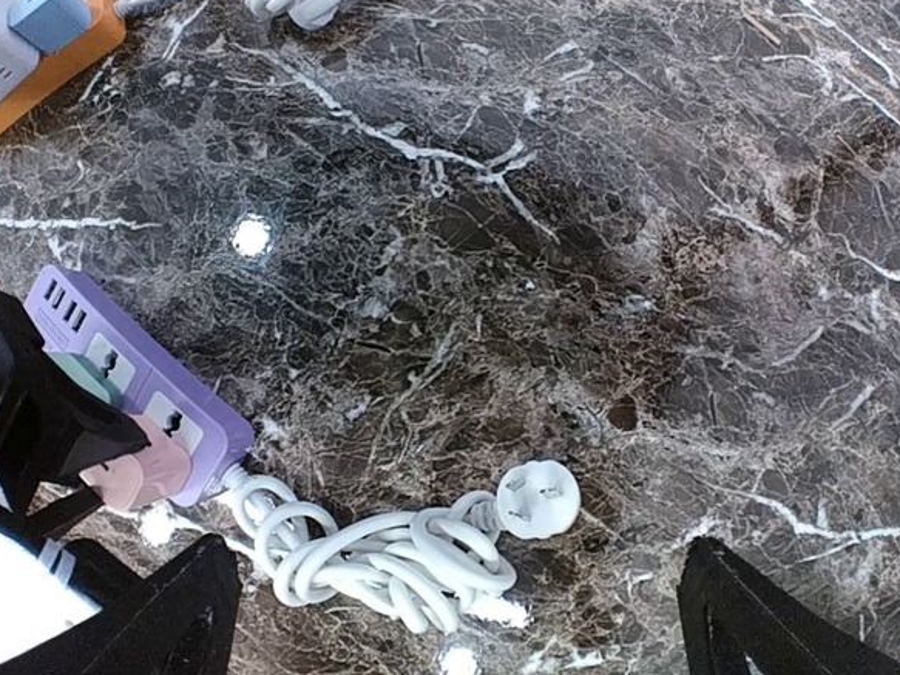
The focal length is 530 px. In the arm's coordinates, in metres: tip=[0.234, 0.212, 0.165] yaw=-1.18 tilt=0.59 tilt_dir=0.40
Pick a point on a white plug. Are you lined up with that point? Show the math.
White plug: at (537, 496)
Going straight down, the gripper lands at: (464, 461)
Error right in the image ≈ 0.030 m
Error up in the image ≈ -0.009 m
Image right, in the arm's axes = (cos(yaw), sin(yaw)) = (cos(-1.18), sin(-1.18)) = (0.381, -0.925)
Image up, in the arm's axes = (-sin(yaw), cos(yaw)) = (0.925, 0.381)
Move = error right × image right + error up × image up = 0.030 × (0.381, -0.925) + (-0.009) × (0.925, 0.381) = (0.003, -0.031) m
Goal = tip + move = (0.234, 0.212) + (0.003, -0.031) = (0.237, 0.181) m
Length of the move = √(0.003² + (-0.031)²) = 0.031 m
Lined up (within 0.02 m)? 0.031 ≥ 0.02, so no
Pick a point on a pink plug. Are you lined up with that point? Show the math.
Pink plug: at (136, 481)
Going straight down, the gripper lands at: (464, 461)
Error right in the image ≈ -0.133 m
Error up in the image ≈ -0.005 m
Image right, in the arm's axes = (cos(yaw), sin(yaw)) = (cos(-1.18), sin(-1.18)) = (0.381, -0.925)
Image up, in the arm's axes = (-sin(yaw), cos(yaw)) = (0.925, 0.381)
Move = error right × image right + error up × image up = -0.133 × (0.381, -0.925) + (-0.005) × (0.925, 0.381) = (-0.055, 0.121) m
Goal = tip + move = (0.234, 0.212) + (-0.055, 0.121) = (0.179, 0.333) m
Length of the move = √((-0.055)² + 0.121²) = 0.133 m
Lined up (within 0.02 m)? 0.133 ≥ 0.02, so no
